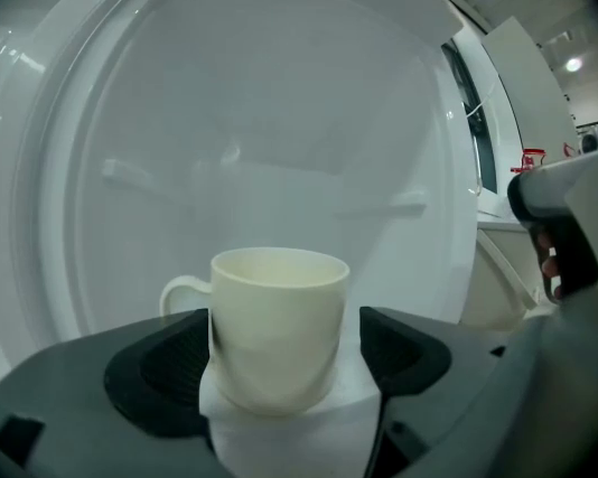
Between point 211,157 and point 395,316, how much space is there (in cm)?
25.5

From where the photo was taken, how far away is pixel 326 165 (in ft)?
0.686

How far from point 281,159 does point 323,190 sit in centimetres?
6.9

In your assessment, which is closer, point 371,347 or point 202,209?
point 371,347

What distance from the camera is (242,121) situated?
18.7 cm

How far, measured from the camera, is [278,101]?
0.587 ft

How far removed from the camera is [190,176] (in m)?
0.194

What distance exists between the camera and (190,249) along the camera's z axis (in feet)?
0.669

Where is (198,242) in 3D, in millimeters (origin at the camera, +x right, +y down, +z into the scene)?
(-134, 6, 206)

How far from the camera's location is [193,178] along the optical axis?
7.70 inches

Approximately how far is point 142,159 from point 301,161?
0.765ft

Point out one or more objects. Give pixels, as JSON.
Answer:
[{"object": "cup", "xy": [276, 322]}]

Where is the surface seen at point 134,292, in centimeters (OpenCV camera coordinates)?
(-25.5, 9.1, 19.4)

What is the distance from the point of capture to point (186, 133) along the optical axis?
18.1 centimetres

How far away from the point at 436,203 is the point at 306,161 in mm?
158

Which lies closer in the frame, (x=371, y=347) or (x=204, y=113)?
(x=371, y=347)

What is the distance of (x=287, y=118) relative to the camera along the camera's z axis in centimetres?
18.8
